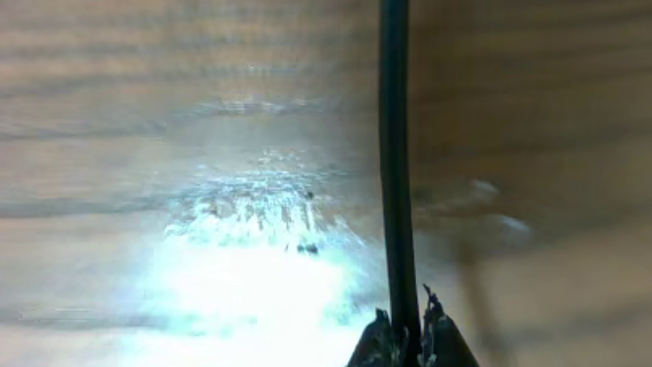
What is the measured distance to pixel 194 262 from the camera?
129mm

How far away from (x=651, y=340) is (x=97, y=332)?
5.35 inches

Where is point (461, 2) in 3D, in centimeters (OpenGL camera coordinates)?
(2.8, 3.7, -10.4)

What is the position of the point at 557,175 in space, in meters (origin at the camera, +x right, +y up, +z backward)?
(0.051, 0.002, -0.110)

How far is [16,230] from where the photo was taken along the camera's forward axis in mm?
134

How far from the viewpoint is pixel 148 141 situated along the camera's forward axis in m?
0.122

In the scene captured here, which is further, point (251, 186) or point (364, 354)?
point (251, 186)

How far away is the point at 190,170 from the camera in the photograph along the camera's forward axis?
0.403 ft

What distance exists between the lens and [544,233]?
114 mm

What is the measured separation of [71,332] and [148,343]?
1.9 centimetres

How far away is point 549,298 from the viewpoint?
11.8cm

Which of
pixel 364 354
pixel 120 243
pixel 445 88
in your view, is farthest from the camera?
pixel 120 243

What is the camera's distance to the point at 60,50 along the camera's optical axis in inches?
4.70

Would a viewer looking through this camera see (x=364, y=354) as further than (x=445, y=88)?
No

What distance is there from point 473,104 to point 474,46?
0.012 meters

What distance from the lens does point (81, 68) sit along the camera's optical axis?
0.120 meters

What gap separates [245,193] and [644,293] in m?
0.096
